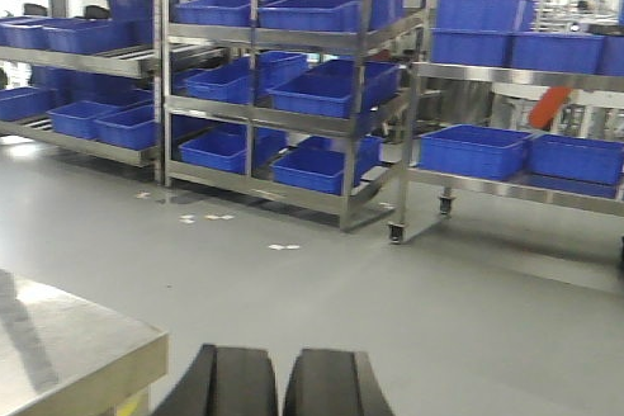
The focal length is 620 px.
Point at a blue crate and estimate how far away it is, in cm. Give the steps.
Pixel: (556, 155)
Opposite edges: (574, 179), (579, 138)
Size in the image = √((579 - 574)² + (179 - 138)²) = 41 px
Actual size ≈ 18.8 cm
Depth = focal length · actual size / size in the image = 620 · 18.8 / 41 = 284.3 cm
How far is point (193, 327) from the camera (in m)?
2.115
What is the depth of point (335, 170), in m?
3.443
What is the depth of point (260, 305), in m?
2.297
